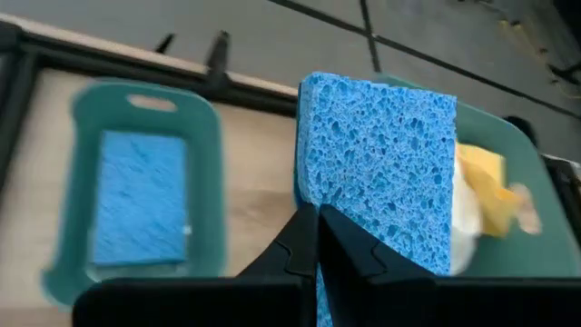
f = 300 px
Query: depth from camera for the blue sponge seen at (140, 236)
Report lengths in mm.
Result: 212
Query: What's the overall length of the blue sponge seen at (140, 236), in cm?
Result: 10.4
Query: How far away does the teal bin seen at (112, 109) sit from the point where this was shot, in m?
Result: 0.225
